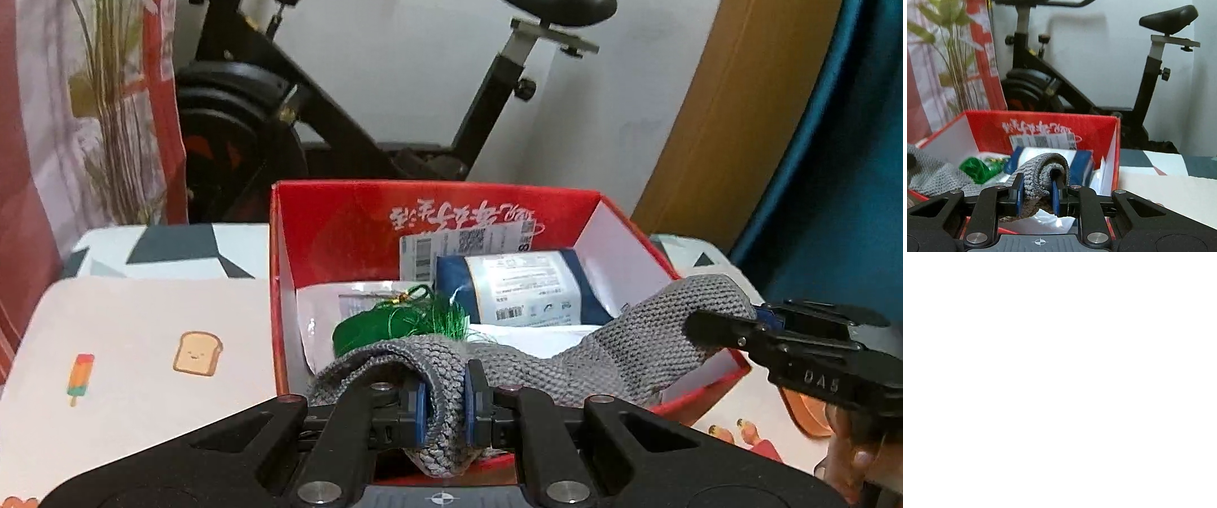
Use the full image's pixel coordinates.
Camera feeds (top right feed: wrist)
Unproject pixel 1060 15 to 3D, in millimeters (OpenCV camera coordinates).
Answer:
(4, -600, 1007)

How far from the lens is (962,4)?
1.938 feet

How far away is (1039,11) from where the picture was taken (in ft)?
3.38

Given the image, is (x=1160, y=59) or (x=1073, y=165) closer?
(x=1073, y=165)

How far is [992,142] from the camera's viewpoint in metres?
0.40

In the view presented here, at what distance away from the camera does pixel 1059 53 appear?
43.64 inches

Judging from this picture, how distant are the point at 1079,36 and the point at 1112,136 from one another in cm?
85.3

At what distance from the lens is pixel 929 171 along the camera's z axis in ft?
0.63

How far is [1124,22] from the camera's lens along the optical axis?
2.981 ft

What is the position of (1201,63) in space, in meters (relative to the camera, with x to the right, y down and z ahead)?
(0.636, -0.275, 0.733)

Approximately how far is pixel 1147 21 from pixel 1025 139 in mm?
617

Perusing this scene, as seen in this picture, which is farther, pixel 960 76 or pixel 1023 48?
pixel 1023 48

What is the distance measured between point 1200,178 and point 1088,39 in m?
0.89

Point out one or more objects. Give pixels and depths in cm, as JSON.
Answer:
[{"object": "box", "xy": [1045, 127], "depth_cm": 35.4}]

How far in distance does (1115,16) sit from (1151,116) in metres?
0.57

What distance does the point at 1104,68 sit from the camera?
1.05m

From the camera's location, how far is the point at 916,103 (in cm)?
50.7

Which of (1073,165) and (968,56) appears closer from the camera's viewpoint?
(1073,165)
